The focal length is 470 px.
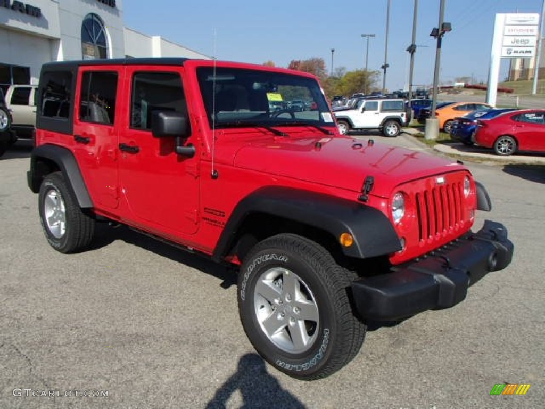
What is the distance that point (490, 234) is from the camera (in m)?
3.46

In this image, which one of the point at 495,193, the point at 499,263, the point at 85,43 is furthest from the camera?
the point at 85,43

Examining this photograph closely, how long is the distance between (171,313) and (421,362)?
75.0 inches

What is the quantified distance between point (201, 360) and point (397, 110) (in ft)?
67.1

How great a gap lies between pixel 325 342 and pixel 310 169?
3.41 feet

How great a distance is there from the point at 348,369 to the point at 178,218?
66.1 inches

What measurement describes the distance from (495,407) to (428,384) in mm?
377

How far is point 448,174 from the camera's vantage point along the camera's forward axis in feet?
10.4

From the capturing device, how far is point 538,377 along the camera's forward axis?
2.95 m

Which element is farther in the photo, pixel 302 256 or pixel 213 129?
pixel 213 129

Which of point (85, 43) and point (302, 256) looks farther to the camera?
point (85, 43)

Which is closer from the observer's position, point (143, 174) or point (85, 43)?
point (143, 174)

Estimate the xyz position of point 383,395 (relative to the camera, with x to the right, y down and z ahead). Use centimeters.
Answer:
(65, 112, 275)

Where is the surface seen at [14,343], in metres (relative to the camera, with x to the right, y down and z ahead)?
(-1.78, 0.96, 3.22)

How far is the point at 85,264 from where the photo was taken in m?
4.73

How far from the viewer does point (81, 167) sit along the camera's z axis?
454cm

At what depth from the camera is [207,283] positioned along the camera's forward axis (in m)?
4.32

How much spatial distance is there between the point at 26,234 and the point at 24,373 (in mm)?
3209

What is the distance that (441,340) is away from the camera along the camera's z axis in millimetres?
3393

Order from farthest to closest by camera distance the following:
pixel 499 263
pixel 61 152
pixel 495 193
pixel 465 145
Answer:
pixel 465 145 > pixel 495 193 > pixel 61 152 > pixel 499 263

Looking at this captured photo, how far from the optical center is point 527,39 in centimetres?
2880

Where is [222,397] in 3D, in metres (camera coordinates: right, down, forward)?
(-0.29, 1.12, 2.71)

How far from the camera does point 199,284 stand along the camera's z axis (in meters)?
4.27
